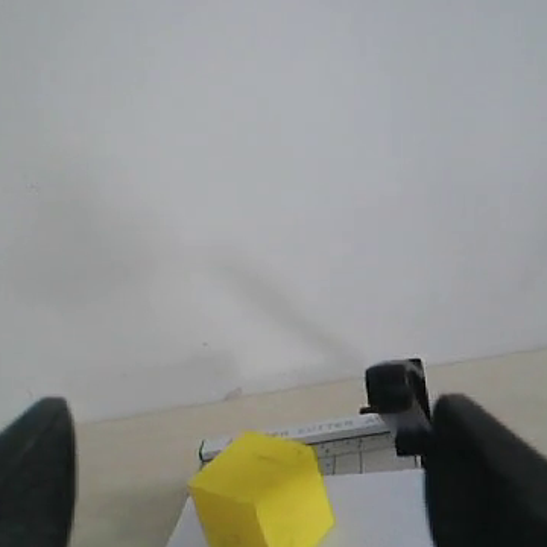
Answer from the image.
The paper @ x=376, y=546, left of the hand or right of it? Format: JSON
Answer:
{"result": "right"}
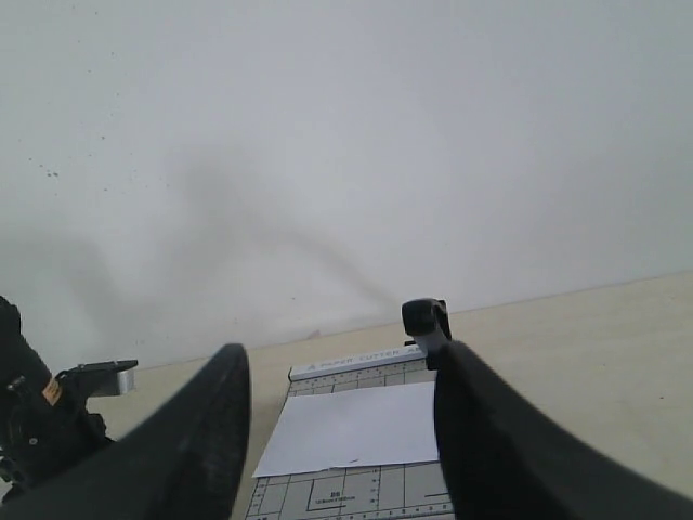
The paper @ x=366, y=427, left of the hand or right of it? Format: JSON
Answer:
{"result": "right"}
